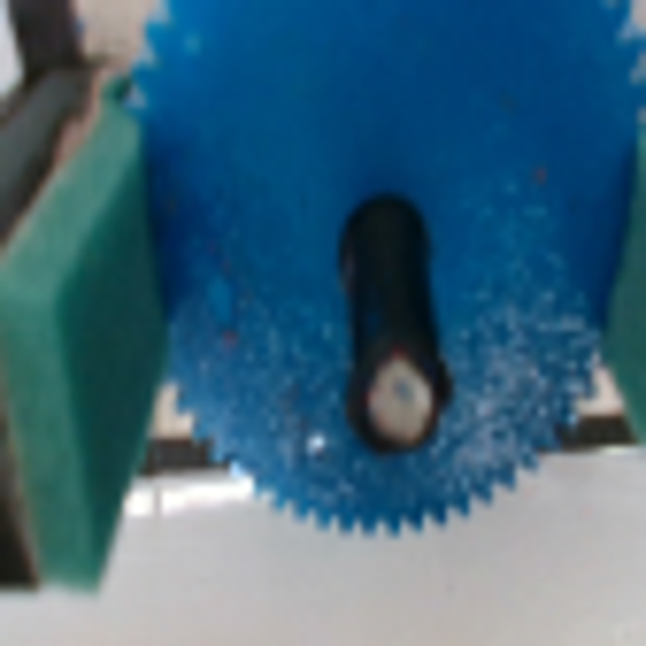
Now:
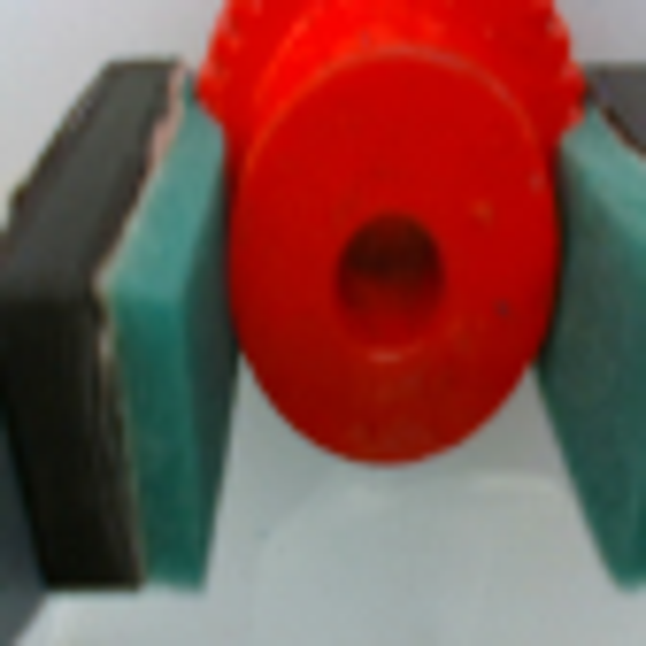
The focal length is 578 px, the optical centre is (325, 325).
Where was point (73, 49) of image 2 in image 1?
out of view
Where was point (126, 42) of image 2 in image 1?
out of view
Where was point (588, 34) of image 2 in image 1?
out of view
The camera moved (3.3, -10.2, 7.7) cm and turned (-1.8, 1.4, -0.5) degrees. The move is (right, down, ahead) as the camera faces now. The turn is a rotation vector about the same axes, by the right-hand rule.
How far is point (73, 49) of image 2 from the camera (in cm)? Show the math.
In image 1: out of view, so can't triangulate
Estimated depth ≈ 23.4 cm
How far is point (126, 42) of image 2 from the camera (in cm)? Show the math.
In image 1: out of view, so can't triangulate
Estimated depth ≈ 23.3 cm
